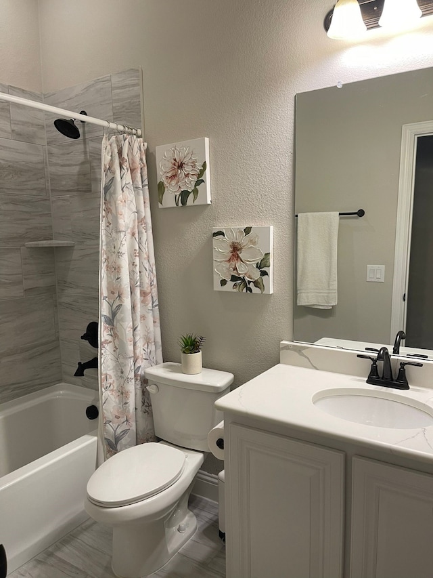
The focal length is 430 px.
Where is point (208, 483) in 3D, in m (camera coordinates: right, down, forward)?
(-0.04, 1.01, 2.24)

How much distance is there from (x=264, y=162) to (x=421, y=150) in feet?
2.05

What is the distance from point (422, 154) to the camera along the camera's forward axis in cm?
154

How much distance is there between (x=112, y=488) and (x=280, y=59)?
1849 mm

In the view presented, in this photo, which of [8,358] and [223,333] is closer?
[223,333]

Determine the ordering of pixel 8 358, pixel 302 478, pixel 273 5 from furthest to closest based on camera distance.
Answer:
pixel 8 358
pixel 273 5
pixel 302 478

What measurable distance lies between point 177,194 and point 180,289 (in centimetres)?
48

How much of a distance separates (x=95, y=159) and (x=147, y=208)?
554 millimetres

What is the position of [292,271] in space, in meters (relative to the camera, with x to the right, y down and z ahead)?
(0.33, -0.08, 1.86)

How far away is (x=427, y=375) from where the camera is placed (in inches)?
62.1

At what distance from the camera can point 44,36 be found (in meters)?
2.58

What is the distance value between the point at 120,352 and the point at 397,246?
4.35ft

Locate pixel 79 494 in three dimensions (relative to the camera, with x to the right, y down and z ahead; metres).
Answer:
(-0.68, 1.01, 2.12)

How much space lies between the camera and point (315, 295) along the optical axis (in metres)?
1.81

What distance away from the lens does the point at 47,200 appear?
8.80ft

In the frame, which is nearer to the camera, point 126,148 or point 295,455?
point 295,455

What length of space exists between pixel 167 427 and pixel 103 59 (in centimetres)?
197

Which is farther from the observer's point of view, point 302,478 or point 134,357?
point 134,357

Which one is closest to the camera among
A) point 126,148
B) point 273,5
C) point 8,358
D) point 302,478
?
point 302,478

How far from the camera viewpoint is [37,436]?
2.53m

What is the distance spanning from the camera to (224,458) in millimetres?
1543

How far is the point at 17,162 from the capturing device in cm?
252

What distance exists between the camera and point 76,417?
2623 mm
